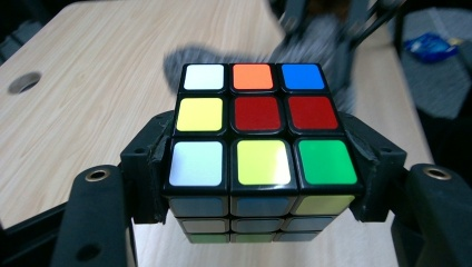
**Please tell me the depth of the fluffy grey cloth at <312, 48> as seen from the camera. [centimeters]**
About 13 cm.

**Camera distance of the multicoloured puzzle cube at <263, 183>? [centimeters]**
The multicoloured puzzle cube at <263, 183> sits about 7 cm away.

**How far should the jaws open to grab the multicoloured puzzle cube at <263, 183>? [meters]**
It's about 0.06 m across.

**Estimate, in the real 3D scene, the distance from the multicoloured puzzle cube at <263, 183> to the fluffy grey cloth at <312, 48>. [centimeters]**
roughly 9 cm

